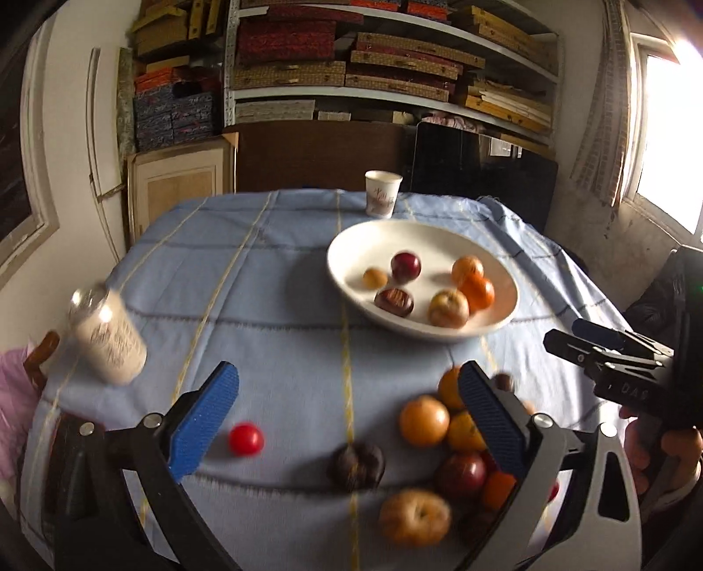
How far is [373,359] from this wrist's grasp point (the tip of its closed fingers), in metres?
0.13

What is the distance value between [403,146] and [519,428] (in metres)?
1.38

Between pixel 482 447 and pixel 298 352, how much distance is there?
0.18 meters

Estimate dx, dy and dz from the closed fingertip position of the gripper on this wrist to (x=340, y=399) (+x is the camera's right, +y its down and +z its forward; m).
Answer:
(-0.006, 0.059, 0.087)

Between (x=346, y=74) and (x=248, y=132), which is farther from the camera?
(x=248, y=132)

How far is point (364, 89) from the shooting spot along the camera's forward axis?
103.4 cm

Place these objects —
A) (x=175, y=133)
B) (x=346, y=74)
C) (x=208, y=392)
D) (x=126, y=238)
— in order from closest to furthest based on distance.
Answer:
(x=208, y=392) → (x=346, y=74) → (x=175, y=133) → (x=126, y=238)

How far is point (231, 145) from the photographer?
1.06m

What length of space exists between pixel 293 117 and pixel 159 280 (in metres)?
1.16

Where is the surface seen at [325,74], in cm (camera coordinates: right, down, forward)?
(-10.2, -99.7, 96.3)

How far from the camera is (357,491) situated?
0.504 ft

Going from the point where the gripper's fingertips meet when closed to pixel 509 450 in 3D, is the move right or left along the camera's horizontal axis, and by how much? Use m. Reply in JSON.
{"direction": "right", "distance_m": 0.051}

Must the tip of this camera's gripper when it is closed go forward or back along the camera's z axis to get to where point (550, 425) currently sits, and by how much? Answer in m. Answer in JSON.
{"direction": "back", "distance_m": 0.071}

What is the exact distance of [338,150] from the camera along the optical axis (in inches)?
46.79

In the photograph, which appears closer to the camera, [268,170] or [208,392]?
[208,392]

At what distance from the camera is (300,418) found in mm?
200

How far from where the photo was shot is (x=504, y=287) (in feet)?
1.07

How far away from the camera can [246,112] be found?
1062 mm

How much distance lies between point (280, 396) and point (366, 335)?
0.11m

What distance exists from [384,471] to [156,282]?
1.185 ft

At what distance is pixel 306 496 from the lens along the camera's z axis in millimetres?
148

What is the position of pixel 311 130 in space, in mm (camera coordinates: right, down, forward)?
(-174, -763, 1128)

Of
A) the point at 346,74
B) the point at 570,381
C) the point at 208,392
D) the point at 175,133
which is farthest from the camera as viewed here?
the point at 175,133

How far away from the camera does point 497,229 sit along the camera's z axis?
1.746 ft

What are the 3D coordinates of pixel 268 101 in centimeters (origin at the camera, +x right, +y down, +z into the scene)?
(-38.8, -92.0, 104.7)

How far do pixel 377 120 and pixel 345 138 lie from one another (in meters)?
0.21
